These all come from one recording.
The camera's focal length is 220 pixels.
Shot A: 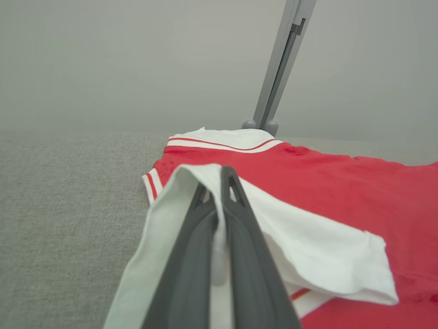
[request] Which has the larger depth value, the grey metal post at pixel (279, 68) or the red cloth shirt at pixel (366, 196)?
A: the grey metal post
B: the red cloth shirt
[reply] A
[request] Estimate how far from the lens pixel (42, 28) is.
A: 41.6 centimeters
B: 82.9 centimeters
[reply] A
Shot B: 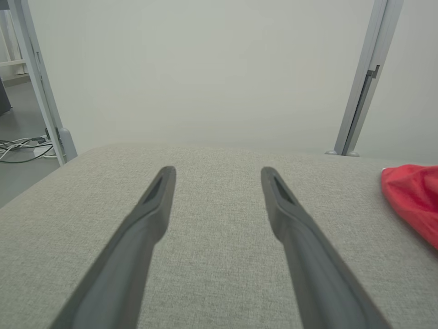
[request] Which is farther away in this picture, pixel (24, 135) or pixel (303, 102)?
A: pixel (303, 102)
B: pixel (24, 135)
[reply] B
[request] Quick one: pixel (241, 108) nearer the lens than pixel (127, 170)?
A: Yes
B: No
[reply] B
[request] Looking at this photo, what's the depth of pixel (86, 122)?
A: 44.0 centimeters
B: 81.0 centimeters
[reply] B
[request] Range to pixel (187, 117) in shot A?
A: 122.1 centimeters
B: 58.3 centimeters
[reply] B
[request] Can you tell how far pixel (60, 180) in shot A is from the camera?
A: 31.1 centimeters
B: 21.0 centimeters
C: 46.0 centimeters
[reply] B
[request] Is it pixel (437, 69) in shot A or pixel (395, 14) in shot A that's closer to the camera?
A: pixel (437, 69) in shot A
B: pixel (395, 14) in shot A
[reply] B
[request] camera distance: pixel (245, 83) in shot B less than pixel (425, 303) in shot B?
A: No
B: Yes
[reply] A
